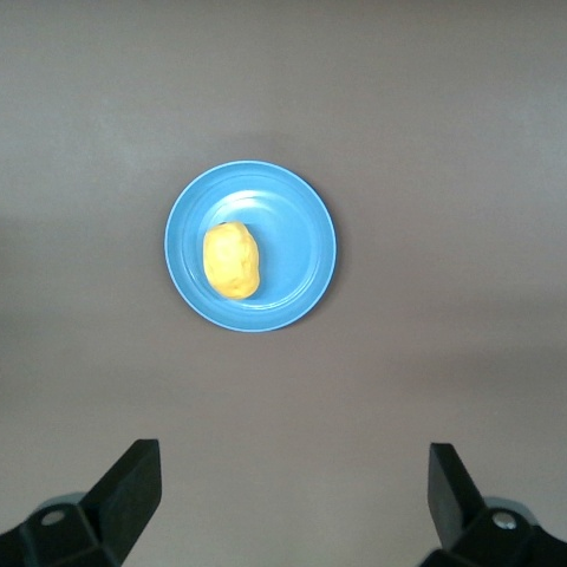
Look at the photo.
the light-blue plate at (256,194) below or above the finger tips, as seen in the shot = Above.
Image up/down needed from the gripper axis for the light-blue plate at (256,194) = Up.
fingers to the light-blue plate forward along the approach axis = 38.8 cm.
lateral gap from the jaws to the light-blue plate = 7.0 cm to the left.
